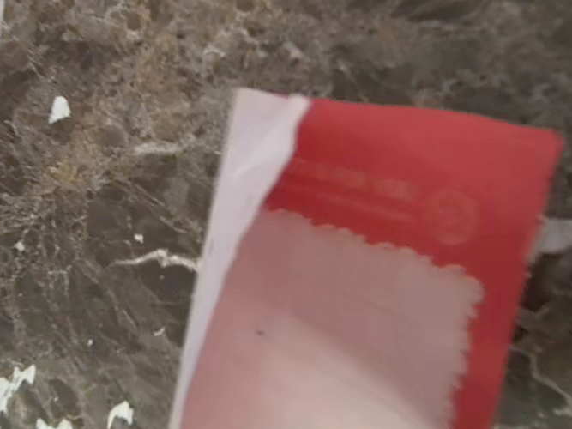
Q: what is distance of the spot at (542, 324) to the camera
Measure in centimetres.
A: Looks like 14.2 cm.
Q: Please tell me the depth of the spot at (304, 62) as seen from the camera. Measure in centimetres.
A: Roughly 16.0 cm.
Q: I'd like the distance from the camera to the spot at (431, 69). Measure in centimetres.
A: Roughly 14.9 cm from the viewpoint.
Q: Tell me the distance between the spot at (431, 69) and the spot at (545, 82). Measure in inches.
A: They're about 0.9 in apart.
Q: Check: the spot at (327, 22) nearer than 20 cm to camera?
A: Yes
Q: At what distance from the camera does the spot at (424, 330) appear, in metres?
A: It's 0.143 m away.
